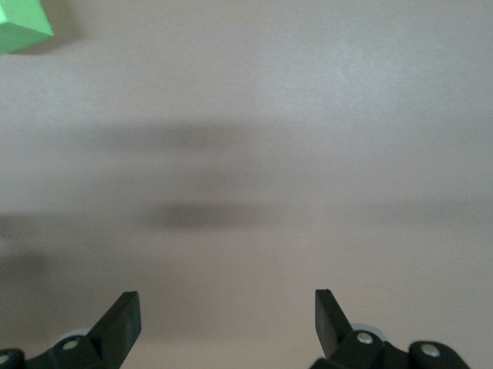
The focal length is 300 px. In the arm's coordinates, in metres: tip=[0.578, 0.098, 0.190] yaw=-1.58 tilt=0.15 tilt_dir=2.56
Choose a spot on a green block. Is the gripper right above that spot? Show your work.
Green block: at (25, 26)
Spot straight below the gripper: (250, 197)
Gap right in the image: about -0.214 m
Gap up in the image: about 0.179 m
Image right, in the arm's axes = (cos(yaw), sin(yaw)) = (cos(-1.58), sin(-1.58)) = (-0.009, -1.000)
Image up, in the arm's axes = (-sin(yaw), cos(yaw)) = (1.000, -0.009)
Move = gap right * image right + gap up * image up = -0.214 * (-0.009, -1.000) + 0.179 * (1.000, -0.009) = (0.181, 0.212) m
Target = tip + move = (0.578, 0.098) + (0.181, 0.212) = (0.759, 0.310) m
Distance to move = sqrt(0.181^2 + 0.212^2) = 0.279 m
Lined up (within 0.02 m)? 0.279 >= 0.02, so no
